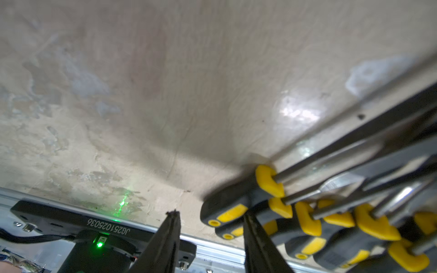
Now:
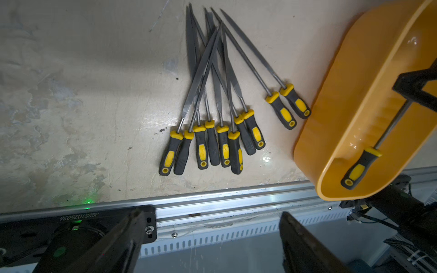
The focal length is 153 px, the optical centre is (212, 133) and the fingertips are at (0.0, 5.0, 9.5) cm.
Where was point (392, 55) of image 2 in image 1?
out of view
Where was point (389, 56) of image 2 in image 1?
out of view
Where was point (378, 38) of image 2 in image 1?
out of view
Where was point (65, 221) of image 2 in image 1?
[92, 229]
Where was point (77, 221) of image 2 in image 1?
[105, 233]
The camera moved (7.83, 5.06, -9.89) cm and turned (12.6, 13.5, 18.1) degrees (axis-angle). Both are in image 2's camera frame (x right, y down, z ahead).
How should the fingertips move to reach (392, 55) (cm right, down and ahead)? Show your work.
Match in image 1: out of view, so can't triangulate
Estimated depth ~ 14.4 cm
Right of the camera ~ 17.0 cm
Down from the camera ~ -6.9 cm
From the fingertips = (right, down, depth) - fingertips = (17.0, -6.9, 14.4) - (0.0, 5.0, 9.5) = (17.0, -11.9, 4.9) cm
Would closing now pinch that exact spot? no
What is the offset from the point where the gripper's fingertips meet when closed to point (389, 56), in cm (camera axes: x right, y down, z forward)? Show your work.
Match in image 1: out of view, so can't triangulate
Estimated depth ~ 14.4 cm
Right of the camera ~ 16.7 cm
Down from the camera ~ -6.8 cm
From the fingertips = (right, down, depth) - fingertips = (16.7, -6.8, 14.4) - (0.0, 5.0, 9.5) = (16.7, -11.8, 4.9) cm
Would closing now pinch that exact spot? no
